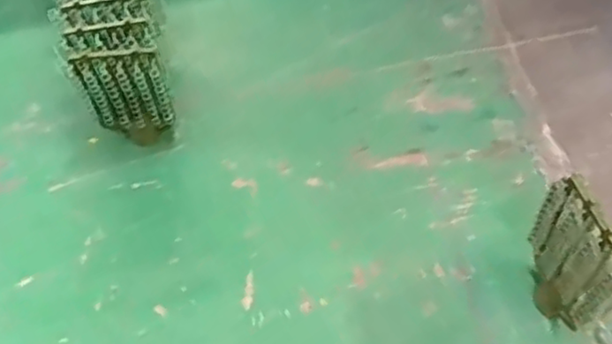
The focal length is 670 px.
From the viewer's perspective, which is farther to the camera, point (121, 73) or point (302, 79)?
point (302, 79)

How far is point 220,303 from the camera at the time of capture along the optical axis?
1576mm

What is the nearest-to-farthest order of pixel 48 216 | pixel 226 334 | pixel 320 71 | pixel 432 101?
1. pixel 226 334
2. pixel 48 216
3. pixel 432 101
4. pixel 320 71

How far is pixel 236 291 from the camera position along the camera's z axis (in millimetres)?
1579

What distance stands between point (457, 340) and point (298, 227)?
0.450 meters

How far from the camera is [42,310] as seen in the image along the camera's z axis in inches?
61.79

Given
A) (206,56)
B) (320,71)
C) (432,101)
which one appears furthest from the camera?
(206,56)

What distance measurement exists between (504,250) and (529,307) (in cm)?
14.4

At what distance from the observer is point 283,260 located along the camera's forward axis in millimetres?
1603

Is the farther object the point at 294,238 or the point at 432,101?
the point at 432,101

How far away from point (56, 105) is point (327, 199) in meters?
0.861

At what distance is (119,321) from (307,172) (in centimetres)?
61.9

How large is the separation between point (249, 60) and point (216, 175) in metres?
0.944

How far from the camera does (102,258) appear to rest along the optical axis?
1594 millimetres

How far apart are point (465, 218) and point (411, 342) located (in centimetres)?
32.1

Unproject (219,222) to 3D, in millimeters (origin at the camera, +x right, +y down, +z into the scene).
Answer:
(-216, 126, 1651)

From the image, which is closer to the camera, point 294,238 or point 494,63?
point 294,238

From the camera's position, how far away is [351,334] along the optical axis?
1.527 meters

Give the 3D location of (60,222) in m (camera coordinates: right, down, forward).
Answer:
(-0.630, 0.130, 1.690)

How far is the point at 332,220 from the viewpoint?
164.8 cm

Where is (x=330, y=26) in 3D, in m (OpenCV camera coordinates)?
(0.089, -0.523, 2.390)

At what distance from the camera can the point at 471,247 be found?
155.0 cm

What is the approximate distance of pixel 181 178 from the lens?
185.6 cm
